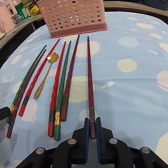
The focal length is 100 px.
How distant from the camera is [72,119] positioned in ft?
0.43

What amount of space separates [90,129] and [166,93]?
122 mm

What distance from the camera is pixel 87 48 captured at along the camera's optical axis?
0.23 meters

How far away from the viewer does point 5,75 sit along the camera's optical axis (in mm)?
262

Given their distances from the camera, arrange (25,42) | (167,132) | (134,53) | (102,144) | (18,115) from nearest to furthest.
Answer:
(102,144)
(167,132)
(18,115)
(134,53)
(25,42)

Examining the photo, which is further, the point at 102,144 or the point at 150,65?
the point at 150,65

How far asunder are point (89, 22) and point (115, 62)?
0.17 metres

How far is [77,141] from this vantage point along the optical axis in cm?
6.9

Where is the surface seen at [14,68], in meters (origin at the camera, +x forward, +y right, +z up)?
(0.266, -0.214, 0.052)

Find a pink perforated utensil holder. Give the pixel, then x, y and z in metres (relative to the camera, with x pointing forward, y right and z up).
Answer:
(72, 16), at (0.248, -0.037, 0.190)

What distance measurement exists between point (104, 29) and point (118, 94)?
0.22m

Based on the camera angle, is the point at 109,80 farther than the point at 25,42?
No

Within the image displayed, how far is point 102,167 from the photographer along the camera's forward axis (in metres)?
0.09

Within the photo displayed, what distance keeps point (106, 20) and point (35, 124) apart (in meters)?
0.39

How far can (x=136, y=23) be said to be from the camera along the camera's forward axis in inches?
11.41

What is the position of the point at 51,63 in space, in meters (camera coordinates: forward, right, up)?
(0.222, -0.071, 0.046)

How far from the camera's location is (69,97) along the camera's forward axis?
15.4 centimetres

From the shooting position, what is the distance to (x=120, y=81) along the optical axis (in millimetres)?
151
